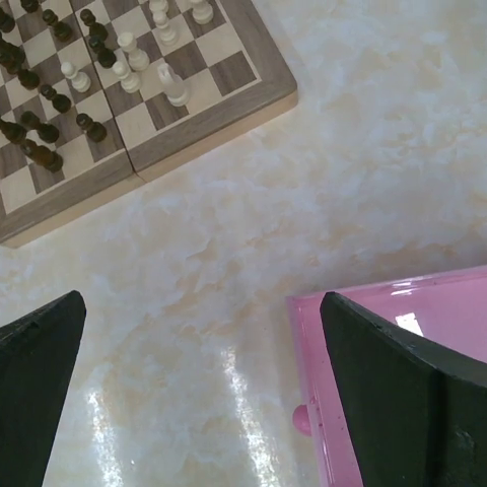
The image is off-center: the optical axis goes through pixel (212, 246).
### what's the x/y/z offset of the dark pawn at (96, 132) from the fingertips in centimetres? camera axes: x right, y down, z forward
(-9.2, -11.4, 17.7)

